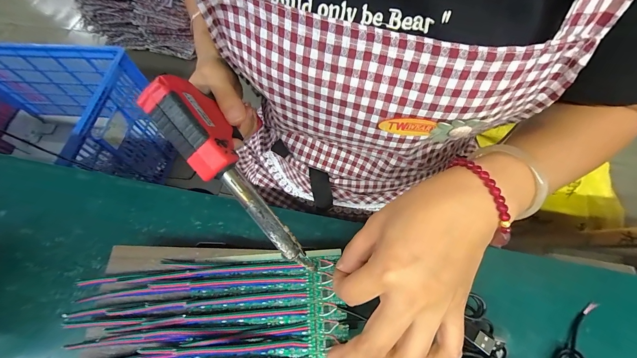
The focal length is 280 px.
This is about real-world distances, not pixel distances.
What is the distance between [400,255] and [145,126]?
107.6cm

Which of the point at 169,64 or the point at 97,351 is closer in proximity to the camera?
the point at 97,351

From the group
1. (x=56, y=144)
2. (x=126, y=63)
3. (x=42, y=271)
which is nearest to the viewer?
(x=42, y=271)

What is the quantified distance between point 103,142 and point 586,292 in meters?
1.070

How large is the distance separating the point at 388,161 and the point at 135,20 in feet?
4.993

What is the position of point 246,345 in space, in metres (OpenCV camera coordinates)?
(-0.056, 0.131, 0.219)

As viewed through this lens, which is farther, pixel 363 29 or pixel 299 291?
pixel 299 291

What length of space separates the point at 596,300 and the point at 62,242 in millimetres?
522

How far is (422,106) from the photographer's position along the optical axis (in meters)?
0.191

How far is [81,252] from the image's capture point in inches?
11.51

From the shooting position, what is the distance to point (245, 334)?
0.222 metres

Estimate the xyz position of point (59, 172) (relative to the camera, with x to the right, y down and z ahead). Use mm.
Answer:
(-306, -8, 329)

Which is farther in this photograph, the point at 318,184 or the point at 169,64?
the point at 169,64

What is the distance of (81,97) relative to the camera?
107.9 cm

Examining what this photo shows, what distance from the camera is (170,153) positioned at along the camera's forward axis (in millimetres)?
1112

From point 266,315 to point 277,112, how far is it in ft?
0.566

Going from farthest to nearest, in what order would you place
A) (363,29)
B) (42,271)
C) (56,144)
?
(56,144)
(42,271)
(363,29)

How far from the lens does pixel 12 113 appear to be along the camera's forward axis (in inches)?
43.12

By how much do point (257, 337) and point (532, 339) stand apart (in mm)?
233

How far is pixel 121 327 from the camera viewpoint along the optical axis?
0.225 m

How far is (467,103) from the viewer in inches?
7.22

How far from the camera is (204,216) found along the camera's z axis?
0.302 meters

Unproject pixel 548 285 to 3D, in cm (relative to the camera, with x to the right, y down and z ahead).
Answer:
(20.7, 9.6, 25.1)
